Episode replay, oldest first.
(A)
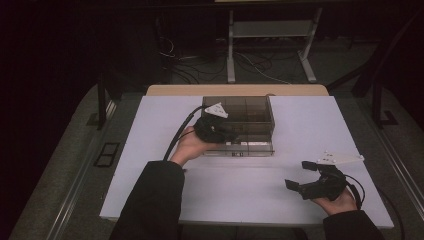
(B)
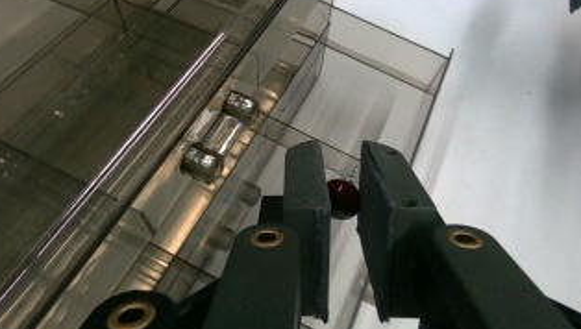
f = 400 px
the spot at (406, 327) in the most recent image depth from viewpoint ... 7.7 inches.
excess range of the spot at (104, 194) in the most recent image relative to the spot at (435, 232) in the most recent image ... 1.3 inches.
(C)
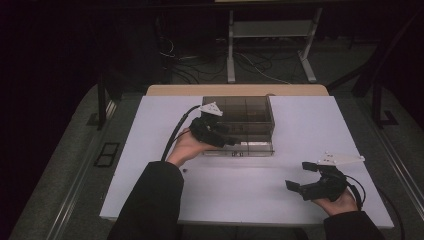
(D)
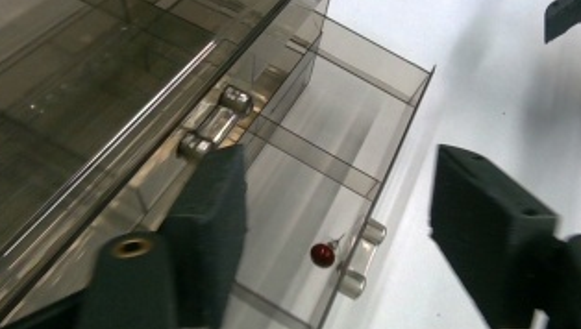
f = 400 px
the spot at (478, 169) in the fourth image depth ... 3.4 inches.
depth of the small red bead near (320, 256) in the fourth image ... 6.8 inches.
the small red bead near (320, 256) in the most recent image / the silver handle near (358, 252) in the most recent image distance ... 0.6 inches.
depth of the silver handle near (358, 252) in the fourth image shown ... 6.8 inches.
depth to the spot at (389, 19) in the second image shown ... 11.9 inches.
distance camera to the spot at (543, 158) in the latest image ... 10.9 inches.
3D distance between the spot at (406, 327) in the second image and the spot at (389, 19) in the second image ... 8.6 inches.
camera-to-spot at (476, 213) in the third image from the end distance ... 9.0 inches.
